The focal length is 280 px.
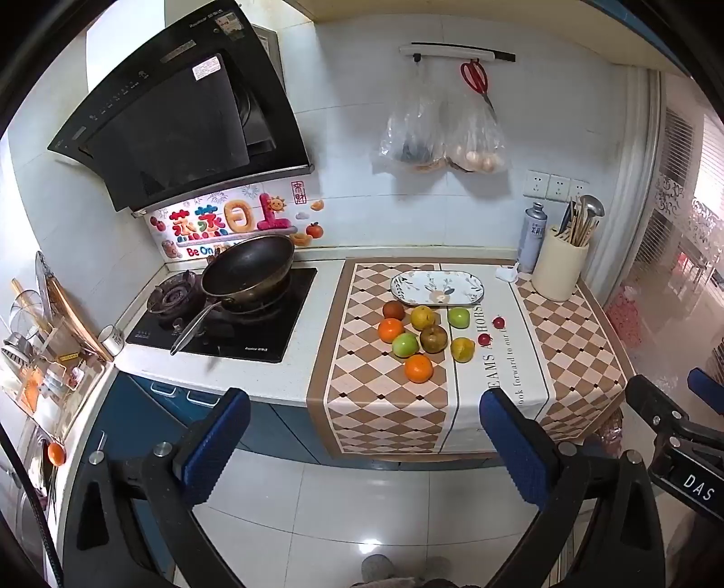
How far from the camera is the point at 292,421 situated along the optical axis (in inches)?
27.54

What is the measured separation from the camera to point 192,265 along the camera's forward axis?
3.512 ft

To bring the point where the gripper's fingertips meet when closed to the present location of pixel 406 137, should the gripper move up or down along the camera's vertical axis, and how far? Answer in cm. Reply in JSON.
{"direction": "up", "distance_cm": 45.7}

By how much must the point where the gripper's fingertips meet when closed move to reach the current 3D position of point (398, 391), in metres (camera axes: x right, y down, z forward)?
(0.073, 0.148, 0.458)

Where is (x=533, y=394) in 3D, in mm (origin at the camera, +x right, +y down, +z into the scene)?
(384, 198, 529)

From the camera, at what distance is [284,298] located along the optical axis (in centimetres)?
85.2

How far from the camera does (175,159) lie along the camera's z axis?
0.570 metres

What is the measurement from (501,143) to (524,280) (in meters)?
0.459

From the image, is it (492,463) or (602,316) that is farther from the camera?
(492,463)

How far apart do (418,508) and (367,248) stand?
111.6 centimetres

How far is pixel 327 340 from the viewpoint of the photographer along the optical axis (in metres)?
0.714

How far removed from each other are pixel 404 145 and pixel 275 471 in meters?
1.421

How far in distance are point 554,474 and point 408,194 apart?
0.867 metres

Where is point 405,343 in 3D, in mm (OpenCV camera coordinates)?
(92, 82, 631)

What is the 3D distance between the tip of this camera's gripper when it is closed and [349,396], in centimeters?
48.4

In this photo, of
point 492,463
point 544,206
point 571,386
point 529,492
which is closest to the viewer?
point 529,492

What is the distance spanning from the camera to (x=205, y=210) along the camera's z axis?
0.897 metres

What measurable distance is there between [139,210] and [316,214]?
735 millimetres

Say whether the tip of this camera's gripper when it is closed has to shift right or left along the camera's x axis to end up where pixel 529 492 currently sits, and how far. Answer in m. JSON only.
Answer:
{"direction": "right", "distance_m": 0.056}

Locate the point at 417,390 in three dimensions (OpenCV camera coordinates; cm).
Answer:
(11.5, 18.1, 58.5)

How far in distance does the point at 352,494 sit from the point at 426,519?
13.98 inches

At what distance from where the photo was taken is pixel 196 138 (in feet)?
1.690

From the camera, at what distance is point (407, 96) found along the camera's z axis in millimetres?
533

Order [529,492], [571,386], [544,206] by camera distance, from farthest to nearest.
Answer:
[544,206] > [571,386] > [529,492]

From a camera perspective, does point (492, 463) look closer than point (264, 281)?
No

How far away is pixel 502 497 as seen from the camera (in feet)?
3.091
